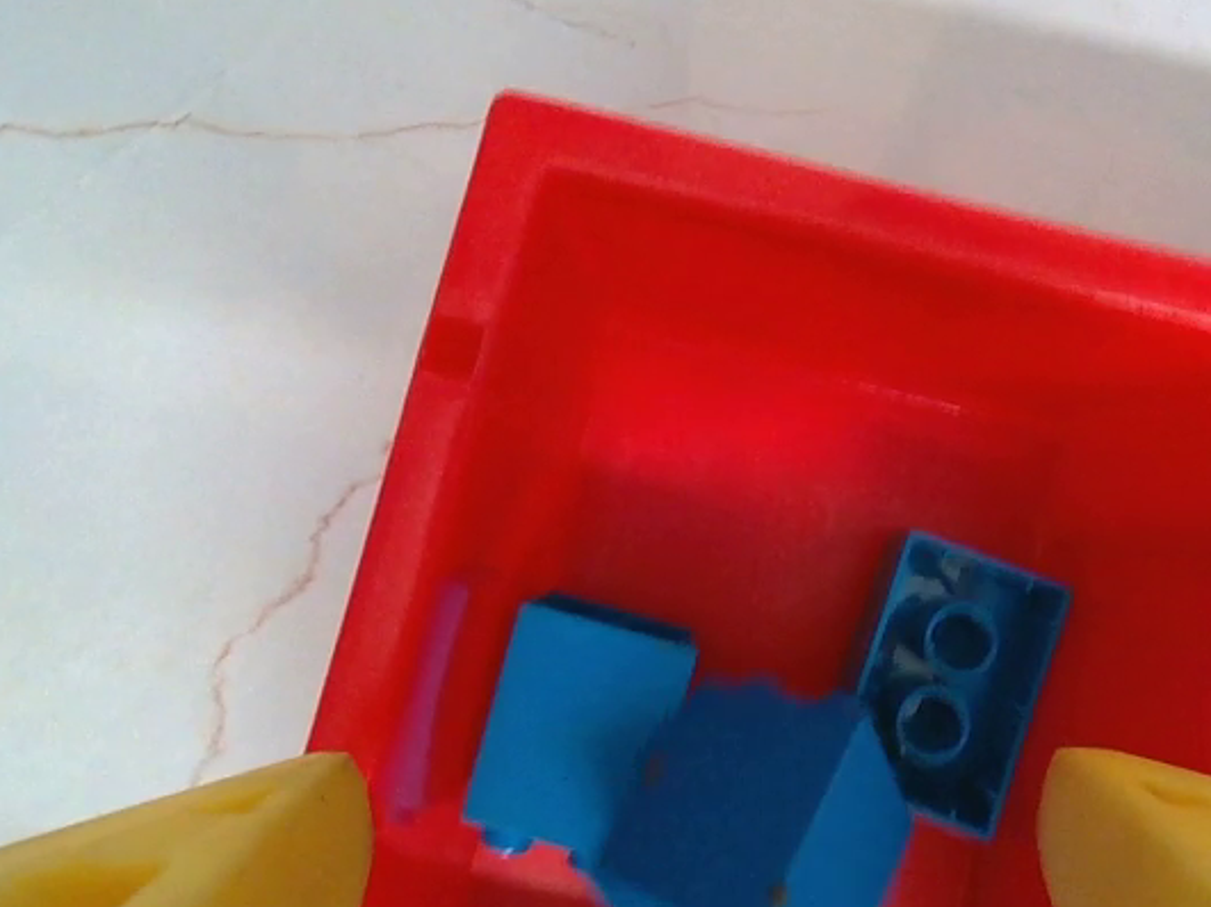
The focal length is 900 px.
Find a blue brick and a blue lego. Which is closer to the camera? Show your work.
Blue brick: at (760, 832), depth ≈ 12.7 cm
Blue lego: at (952, 662), depth ≈ 16.2 cm
Comparison: 12.7 < 16.2
Answer: blue brick
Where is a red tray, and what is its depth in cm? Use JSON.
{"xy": [714, 365], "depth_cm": 18.7}
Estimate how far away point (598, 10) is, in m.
0.198
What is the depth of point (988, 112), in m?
0.195
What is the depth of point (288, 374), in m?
0.192
